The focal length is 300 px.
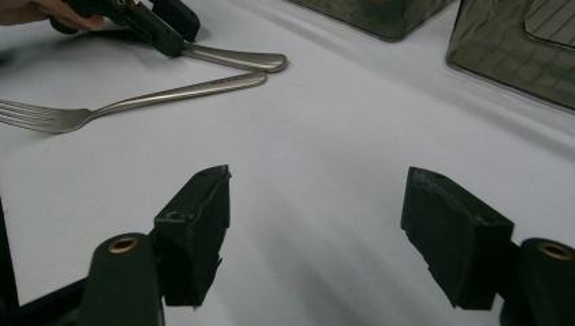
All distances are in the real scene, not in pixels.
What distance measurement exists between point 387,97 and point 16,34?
41.2 centimetres

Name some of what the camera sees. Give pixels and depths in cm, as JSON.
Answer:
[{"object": "fork", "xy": [134, 102], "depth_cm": 21.2}]

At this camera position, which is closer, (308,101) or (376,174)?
(376,174)

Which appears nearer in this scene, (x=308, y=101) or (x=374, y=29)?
(x=308, y=101)

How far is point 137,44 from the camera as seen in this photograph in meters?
0.273

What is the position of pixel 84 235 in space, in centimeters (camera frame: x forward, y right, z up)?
(15.4, -10.6, -3.8)

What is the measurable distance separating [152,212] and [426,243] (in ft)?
0.434

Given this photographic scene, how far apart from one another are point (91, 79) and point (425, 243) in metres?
0.280

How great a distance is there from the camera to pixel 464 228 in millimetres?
66

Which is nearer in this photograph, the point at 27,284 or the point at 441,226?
the point at 441,226

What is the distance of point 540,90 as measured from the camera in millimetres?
155

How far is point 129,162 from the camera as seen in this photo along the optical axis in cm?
18.1

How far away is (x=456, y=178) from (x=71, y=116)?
0.253 metres

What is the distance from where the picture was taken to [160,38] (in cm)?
23.0

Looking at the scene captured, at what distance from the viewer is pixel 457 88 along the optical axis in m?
0.173

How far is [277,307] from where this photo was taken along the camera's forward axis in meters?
0.117

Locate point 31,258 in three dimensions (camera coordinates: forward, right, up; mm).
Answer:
(150, -131, -49)

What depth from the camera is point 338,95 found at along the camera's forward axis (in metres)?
0.186
